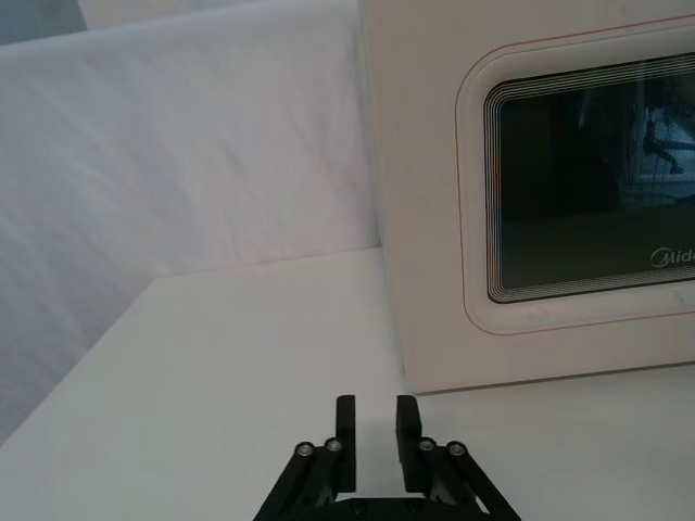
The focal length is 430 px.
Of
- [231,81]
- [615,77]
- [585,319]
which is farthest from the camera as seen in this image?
[231,81]

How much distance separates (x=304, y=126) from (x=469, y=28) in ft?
1.051

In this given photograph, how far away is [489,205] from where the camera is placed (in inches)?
8.98

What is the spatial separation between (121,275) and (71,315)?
0.099m

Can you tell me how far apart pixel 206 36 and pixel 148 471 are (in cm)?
40.4

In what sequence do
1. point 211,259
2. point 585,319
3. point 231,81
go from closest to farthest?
point 585,319
point 231,81
point 211,259

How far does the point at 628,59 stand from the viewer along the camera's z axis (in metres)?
0.197

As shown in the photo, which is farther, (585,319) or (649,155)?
(585,319)

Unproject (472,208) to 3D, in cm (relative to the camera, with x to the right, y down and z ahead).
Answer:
(6.4, -2.7, 22.8)

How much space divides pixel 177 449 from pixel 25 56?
1.418ft

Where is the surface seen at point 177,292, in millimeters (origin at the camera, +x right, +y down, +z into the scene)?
(-207, 38, 511)

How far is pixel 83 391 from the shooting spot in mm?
360

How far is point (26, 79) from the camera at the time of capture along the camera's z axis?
0.451 meters

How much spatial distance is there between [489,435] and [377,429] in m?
0.072

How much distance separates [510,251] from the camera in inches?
9.48

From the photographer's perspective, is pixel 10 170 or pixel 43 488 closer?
pixel 43 488

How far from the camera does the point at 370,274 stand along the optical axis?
0.490 m

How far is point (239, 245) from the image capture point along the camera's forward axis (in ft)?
1.804

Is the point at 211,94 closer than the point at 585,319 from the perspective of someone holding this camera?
No

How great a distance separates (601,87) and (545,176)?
47mm

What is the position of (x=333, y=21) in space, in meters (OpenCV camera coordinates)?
(-0.018, -0.247, 0.440)

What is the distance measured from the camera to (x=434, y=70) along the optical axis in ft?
0.644

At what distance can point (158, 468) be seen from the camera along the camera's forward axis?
0.281 m
